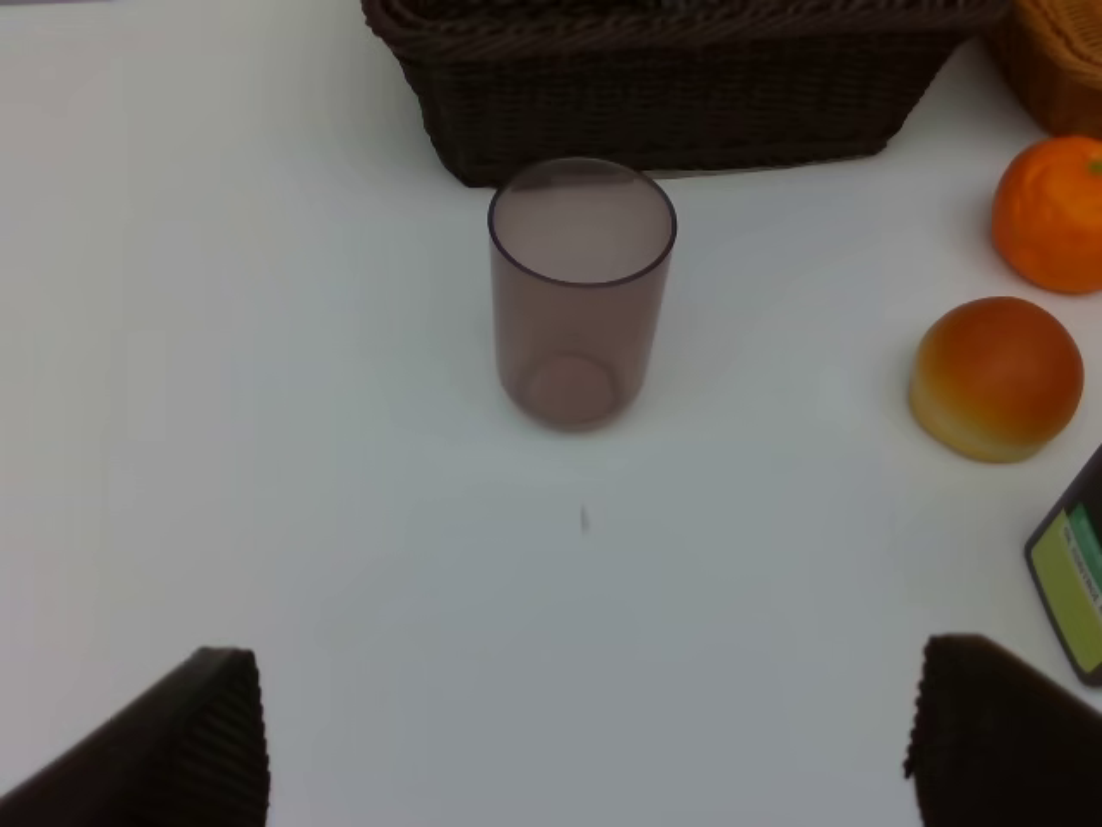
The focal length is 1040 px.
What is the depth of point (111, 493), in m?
0.41
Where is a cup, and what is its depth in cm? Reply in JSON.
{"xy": [581, 290], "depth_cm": 35.2}
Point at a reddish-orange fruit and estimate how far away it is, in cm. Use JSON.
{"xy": [1052, 216], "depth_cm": 47.0}
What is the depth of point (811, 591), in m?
0.40
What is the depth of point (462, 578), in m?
0.39
